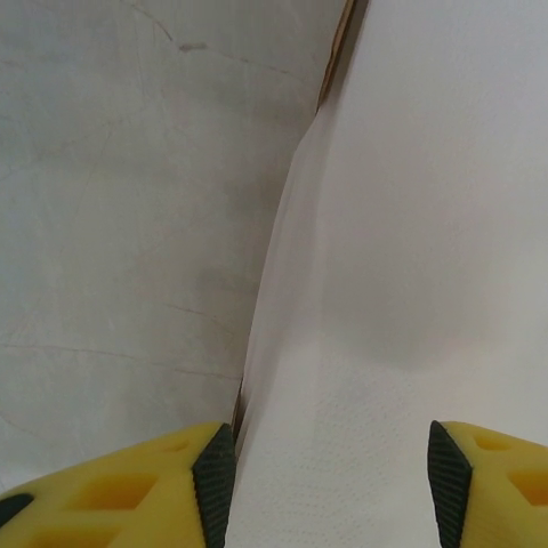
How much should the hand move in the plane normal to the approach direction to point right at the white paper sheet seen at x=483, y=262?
Right by 1.4 inches, up by 1.2 inches
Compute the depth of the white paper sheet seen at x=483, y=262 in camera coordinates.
4.0 inches
